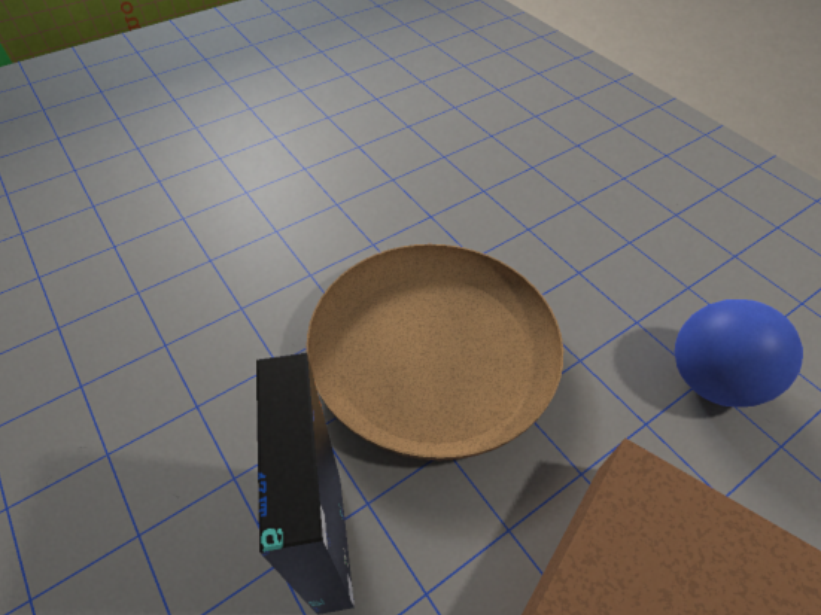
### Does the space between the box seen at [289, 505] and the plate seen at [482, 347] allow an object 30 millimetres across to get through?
No.

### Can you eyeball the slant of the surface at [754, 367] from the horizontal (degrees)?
About 49 degrees.

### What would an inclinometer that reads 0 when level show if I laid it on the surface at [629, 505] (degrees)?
About 0 degrees.

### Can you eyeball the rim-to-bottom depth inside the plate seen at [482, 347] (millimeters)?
About 16 millimetres.

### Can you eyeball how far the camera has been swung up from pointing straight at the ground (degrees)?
About 38 degrees.

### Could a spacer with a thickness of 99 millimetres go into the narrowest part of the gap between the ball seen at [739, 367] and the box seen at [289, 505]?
Yes.

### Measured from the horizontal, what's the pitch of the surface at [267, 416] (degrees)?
About 1 degree.

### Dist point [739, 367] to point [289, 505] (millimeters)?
About 225 millimetres.

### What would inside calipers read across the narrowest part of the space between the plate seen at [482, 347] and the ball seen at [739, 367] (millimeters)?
About 59 millimetres.

